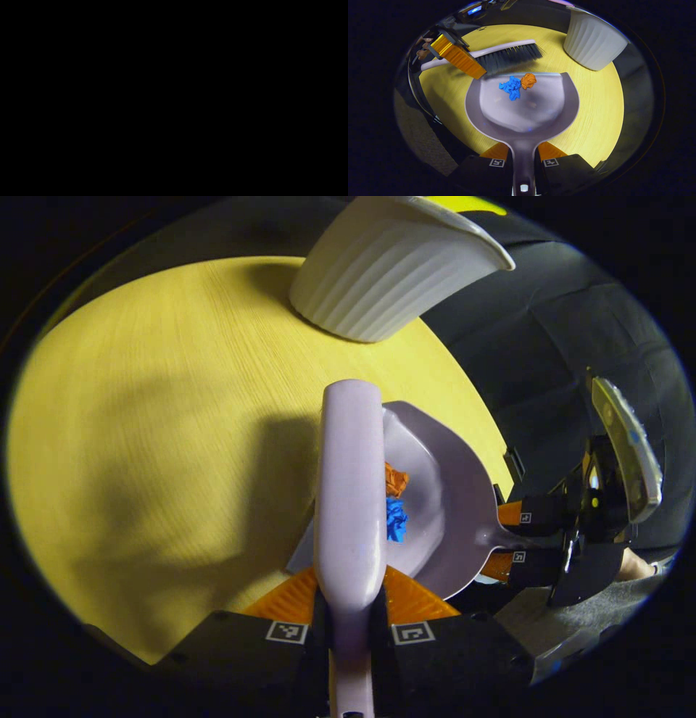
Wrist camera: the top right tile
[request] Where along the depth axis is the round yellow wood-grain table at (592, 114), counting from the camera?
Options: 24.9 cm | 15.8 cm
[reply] 15.8 cm
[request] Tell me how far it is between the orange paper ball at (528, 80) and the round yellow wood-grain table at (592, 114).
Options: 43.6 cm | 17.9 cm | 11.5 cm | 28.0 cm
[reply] 17.9 cm
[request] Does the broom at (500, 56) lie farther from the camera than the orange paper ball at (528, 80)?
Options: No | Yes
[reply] No
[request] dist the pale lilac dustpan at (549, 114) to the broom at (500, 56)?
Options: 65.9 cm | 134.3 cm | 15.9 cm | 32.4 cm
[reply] 15.9 cm
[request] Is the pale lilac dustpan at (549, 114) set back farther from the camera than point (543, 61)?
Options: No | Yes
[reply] No
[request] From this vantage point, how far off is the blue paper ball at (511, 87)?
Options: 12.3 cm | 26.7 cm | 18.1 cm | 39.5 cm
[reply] 18.1 cm
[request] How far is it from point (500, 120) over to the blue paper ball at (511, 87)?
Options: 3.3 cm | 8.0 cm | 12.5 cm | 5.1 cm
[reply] 8.0 cm
